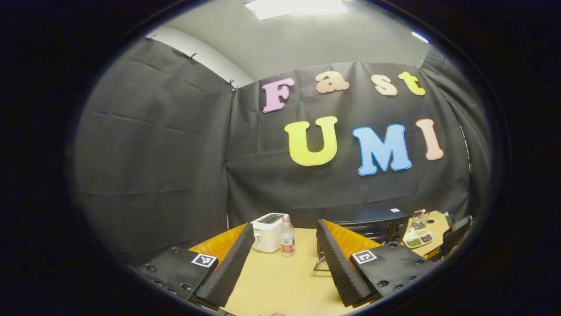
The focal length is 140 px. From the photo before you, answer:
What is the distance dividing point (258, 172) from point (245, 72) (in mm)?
2802

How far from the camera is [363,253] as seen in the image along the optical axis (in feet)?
0.200

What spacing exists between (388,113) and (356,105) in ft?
0.783

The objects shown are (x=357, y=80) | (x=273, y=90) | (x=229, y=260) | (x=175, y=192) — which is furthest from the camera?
(x=273, y=90)

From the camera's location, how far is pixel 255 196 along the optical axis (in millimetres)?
947

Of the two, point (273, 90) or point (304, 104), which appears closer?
point (304, 104)

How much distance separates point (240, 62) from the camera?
2140 mm

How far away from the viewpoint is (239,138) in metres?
1.086

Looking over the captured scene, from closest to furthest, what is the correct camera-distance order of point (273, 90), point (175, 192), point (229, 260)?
point (229, 260)
point (175, 192)
point (273, 90)

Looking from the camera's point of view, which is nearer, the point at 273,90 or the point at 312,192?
the point at 312,192

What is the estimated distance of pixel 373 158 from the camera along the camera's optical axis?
2.269ft

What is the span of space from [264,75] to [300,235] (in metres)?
3.203

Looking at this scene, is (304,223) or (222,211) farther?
(222,211)

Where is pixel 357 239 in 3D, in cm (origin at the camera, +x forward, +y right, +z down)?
(8.6, 6.4, 7.5)

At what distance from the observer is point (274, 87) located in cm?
111.7

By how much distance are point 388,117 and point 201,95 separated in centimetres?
142.5

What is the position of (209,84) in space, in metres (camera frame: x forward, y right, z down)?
(1.013, -0.674, -0.818)

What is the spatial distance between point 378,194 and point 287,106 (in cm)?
94.0

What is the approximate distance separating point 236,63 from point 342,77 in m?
2.455

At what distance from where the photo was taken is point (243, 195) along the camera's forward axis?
98.9cm

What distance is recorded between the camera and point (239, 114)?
117.3cm

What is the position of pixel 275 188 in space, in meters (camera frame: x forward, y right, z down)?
(0.894, -0.034, 0.207)

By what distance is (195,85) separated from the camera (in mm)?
867
